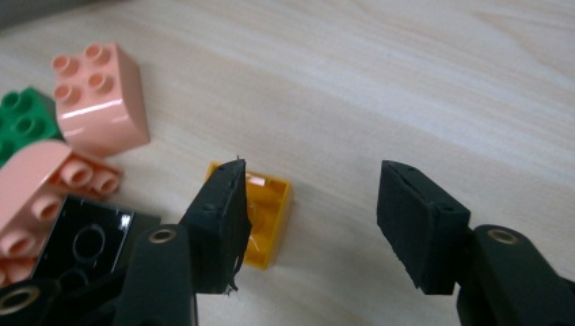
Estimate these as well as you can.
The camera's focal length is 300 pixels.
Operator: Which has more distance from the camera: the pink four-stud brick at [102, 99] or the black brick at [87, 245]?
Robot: The pink four-stud brick.
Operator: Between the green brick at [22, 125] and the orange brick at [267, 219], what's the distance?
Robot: It's about 4.6 inches.
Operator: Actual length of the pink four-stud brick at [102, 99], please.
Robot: It measures roughly 2.0 inches.
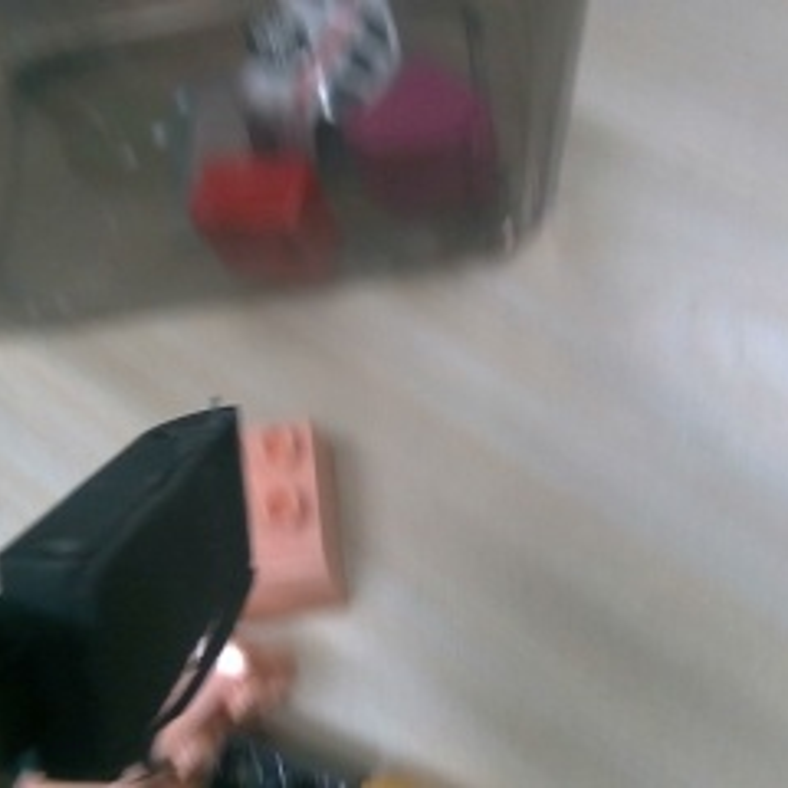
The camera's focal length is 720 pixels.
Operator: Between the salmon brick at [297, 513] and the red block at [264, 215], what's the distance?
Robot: It's about 3.1 inches.
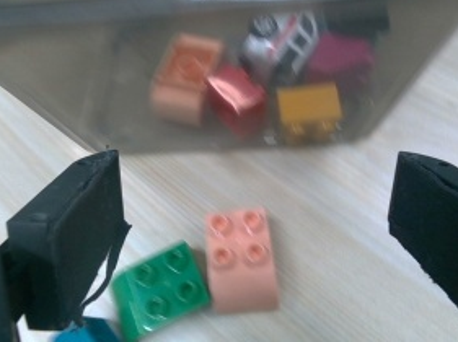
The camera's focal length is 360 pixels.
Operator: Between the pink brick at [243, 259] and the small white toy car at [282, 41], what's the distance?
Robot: It's about 4.0 inches.
